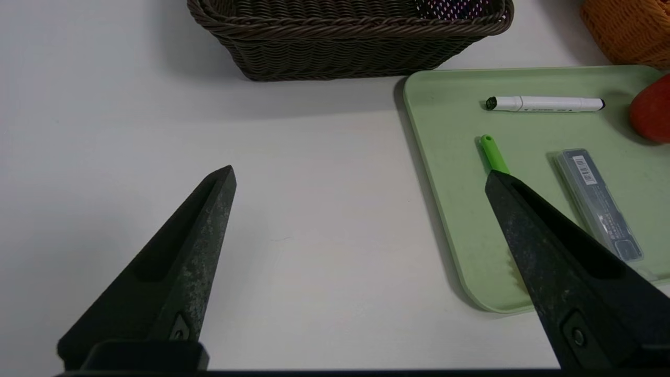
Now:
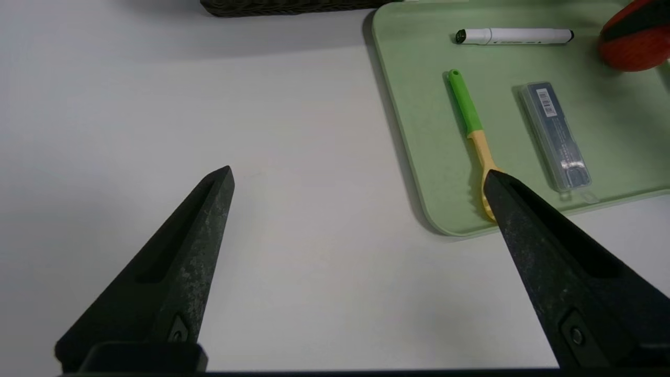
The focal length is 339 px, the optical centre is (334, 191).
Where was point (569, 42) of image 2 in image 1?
[601, 110]
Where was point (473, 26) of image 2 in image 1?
[504, 94]
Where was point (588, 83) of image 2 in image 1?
[626, 151]
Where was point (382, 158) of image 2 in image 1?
[415, 223]
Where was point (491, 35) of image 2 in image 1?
[521, 103]
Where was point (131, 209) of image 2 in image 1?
hidden
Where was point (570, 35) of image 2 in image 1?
[602, 104]
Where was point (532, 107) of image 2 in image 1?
[570, 174]
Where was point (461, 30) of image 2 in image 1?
[492, 97]
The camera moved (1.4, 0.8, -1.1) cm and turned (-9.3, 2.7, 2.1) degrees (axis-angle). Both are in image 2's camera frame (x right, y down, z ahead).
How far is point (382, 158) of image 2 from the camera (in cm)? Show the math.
Same point in image 1: (415, 223)
Lens distortion: small
Without the rotation = (415, 223) rotated by (9.3, -2.7, -2.1) degrees = (398, 165)
Disparity in x = 398 - 382 = 16 px
Pixels from centre = 398 - 334 = 64 px
Depth = (focal length * move right - pixels from centre * move ahead) / disparity = (339 * 1.4 - 64 * (-1.1)) / 16 = (474.6 - (-70.4)) / 16 = 545 / 16 = 34.1 cm
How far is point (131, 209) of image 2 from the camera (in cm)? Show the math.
Same point in image 1: hidden, so can't triangulate
Estimated depth: about 28.4 cm
